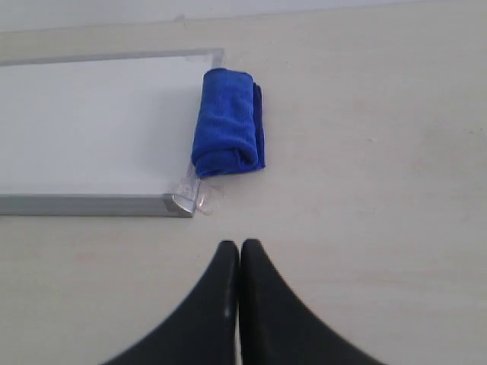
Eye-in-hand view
The blue cloth @ <229, 133>: how wide?
7.9 centimetres

Distance from the whiteboard @ <97, 128> to the blue cloth @ <229, 133>?
19.8 centimetres

What's the z-distance of the whiteboard @ <97, 128> from the camera?
49.2 centimetres

Checking: how far is the blue cloth @ <229, 133> from my camera right now?
40.2 centimetres

